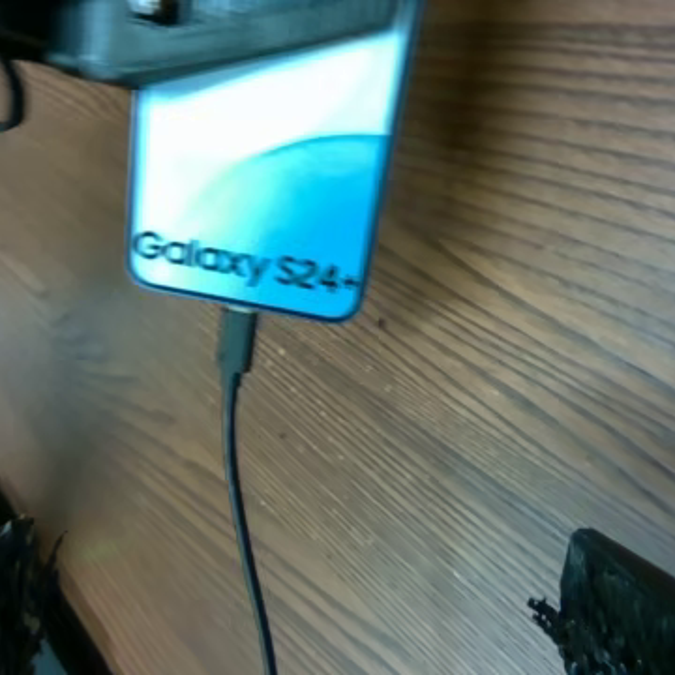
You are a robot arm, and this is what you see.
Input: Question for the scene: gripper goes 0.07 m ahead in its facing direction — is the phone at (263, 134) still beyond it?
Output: yes
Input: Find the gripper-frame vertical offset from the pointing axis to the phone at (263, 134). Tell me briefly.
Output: The gripper should go 0.052 m up.
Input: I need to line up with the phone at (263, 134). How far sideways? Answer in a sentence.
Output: The side offset from the fingertips to the phone at (263, 134) works out to 0.015 m left.
